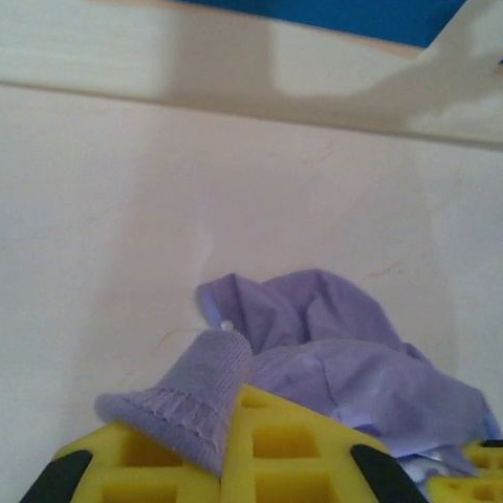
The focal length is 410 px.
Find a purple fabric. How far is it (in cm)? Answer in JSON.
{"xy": [330, 351], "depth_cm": 28.3}
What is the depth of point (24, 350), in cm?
34.5
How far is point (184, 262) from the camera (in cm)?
42.5
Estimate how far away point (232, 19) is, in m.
0.439
